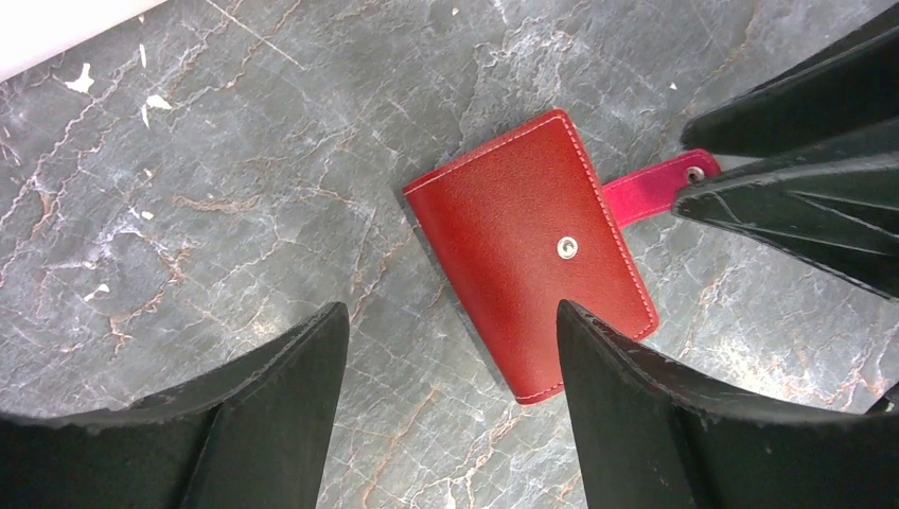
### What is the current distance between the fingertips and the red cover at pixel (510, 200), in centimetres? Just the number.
5.7

